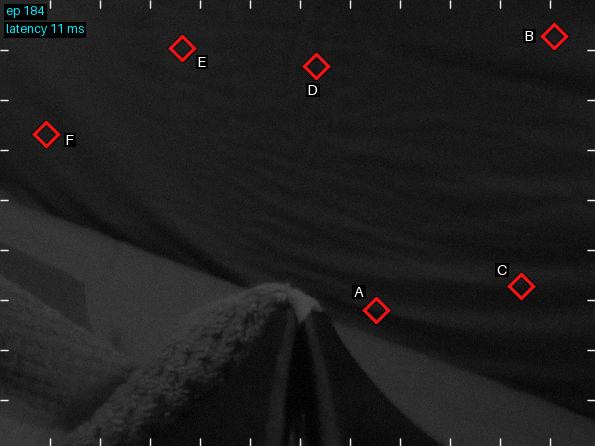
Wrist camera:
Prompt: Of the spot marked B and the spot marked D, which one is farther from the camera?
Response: the spot marked D

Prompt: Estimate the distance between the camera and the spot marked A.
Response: 544mm

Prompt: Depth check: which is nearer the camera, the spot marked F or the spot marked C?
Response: the spot marked C

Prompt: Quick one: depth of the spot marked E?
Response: 424mm

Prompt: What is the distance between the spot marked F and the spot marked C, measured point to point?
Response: 583mm

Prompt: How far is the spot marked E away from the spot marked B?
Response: 300mm

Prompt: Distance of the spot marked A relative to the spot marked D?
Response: 299mm

